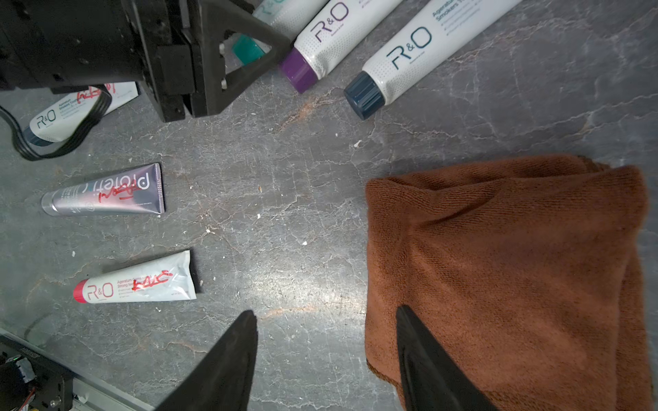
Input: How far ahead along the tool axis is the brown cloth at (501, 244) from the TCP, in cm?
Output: ~6 centimeters.
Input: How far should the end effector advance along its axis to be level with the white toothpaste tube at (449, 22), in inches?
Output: ~5 inches.
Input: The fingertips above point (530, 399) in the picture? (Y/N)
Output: Y.
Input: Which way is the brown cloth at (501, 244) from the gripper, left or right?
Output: Right.
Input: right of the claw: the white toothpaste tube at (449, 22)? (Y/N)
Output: Y.
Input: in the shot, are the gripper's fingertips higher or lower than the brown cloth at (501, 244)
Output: Lower.
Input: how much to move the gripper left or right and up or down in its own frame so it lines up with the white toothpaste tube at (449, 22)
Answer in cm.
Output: 8 centimeters to the right, then 12 centimeters up.
